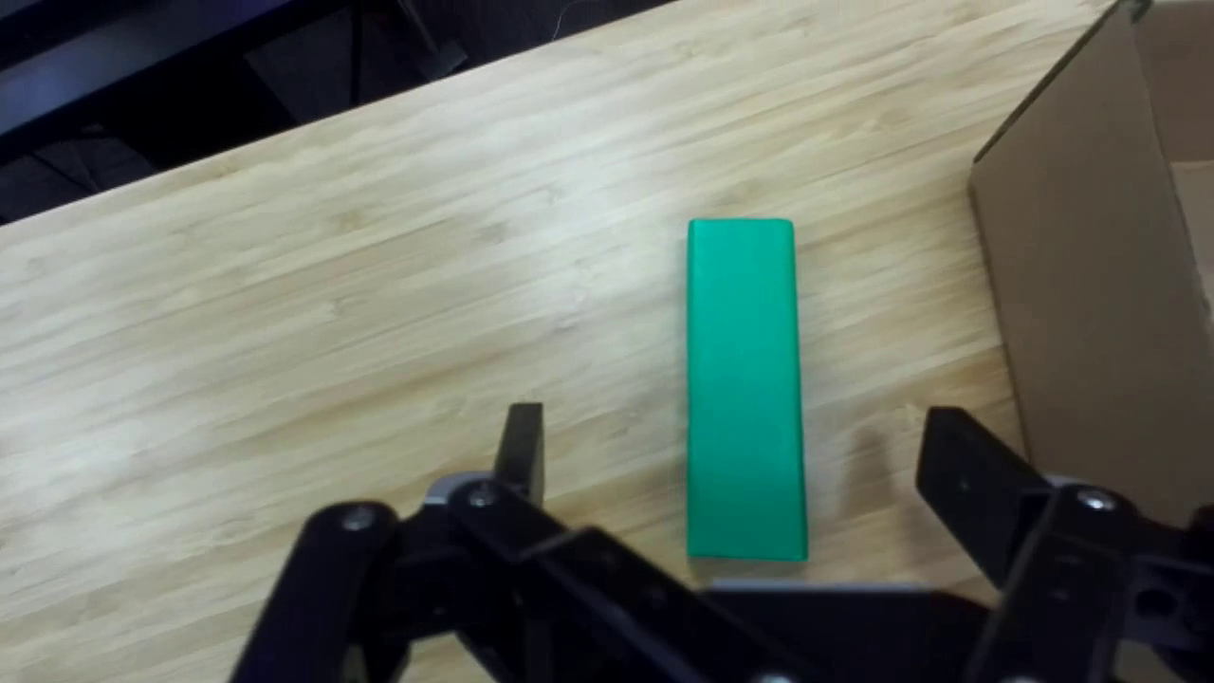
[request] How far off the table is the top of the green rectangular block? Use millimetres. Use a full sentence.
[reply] The top of the green rectangular block is 18 mm above the table.
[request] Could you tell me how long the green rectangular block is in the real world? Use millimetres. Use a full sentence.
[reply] Measured along its longest side, the green rectangular block is about 89 mm.
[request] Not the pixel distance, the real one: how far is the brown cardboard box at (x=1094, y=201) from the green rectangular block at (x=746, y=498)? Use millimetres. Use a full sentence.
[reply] The 3D distance between the brown cardboard box at (x=1094, y=201) and the green rectangular block at (x=746, y=498) comes to 103 mm.
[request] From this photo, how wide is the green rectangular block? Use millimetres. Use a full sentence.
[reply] The breadth of the green rectangular block is about 29 mm.
